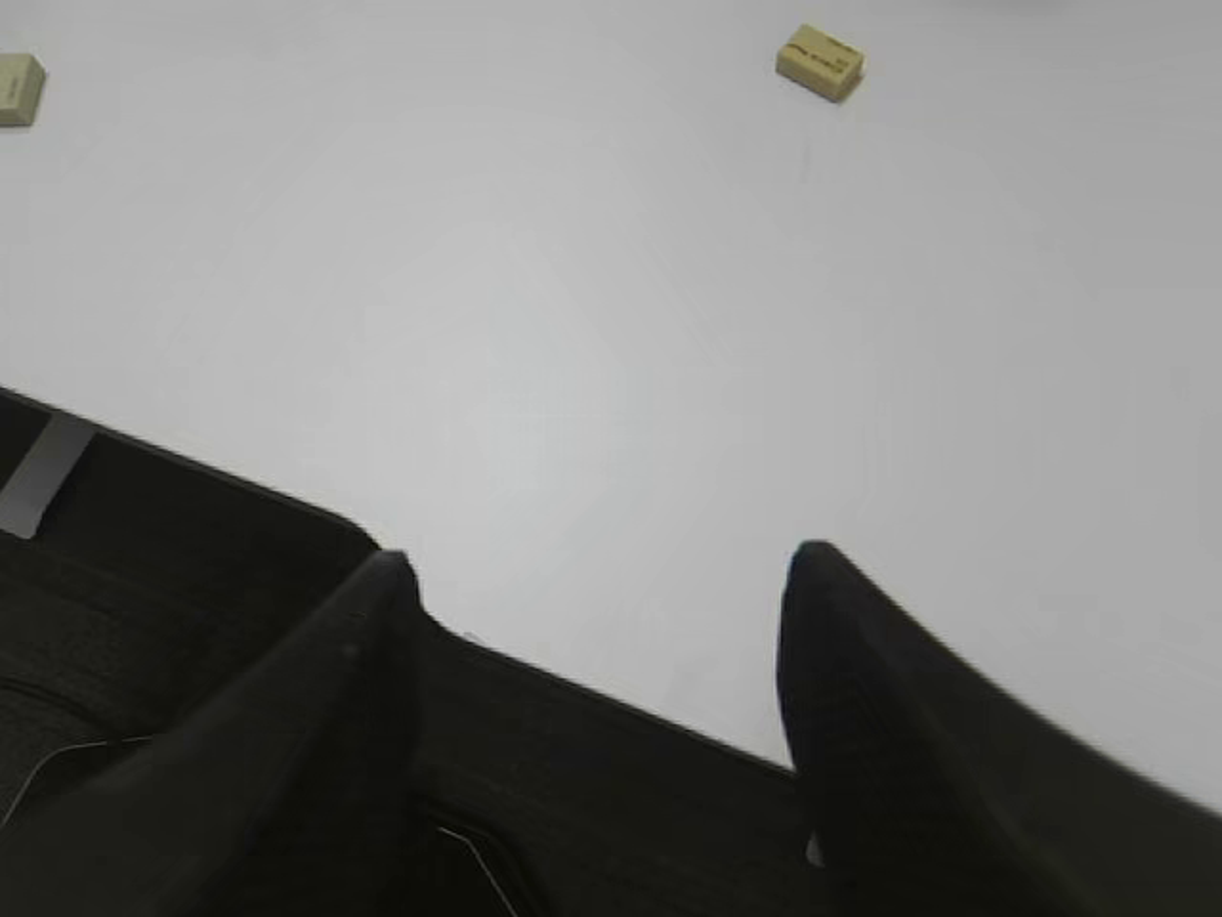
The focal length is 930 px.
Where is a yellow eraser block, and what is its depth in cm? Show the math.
Pixel: (816, 62)
Endpoints: (785, 44), (856, 82)
Span in the image = √((856 − 785)² + (82 − 44)²) = 81 px
Actual span ≈ 3.4 cm
Distance from the camera = focal length × actual span / span in the image = 930 × 3.4 / 81 = 39.0 cm
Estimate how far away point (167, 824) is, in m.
0.07
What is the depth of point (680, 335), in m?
0.36
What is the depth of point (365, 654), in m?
0.09
